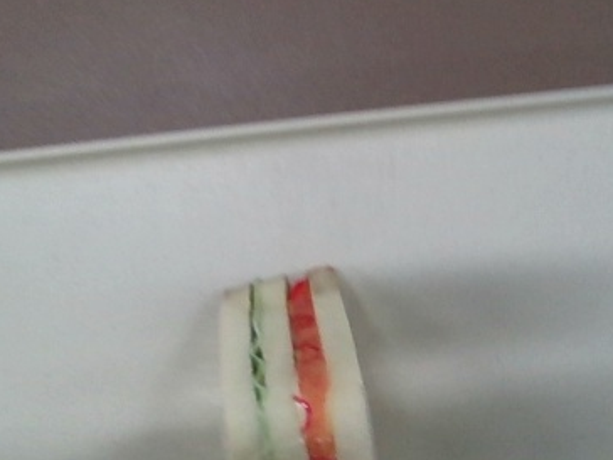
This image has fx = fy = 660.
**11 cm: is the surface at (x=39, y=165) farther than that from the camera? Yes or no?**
Yes

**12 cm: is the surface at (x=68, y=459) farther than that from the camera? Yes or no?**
Yes

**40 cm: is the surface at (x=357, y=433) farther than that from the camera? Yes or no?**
No

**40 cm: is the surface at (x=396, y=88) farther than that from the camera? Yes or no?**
No

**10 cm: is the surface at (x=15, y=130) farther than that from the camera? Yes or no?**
Yes

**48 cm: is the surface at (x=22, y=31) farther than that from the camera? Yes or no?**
No

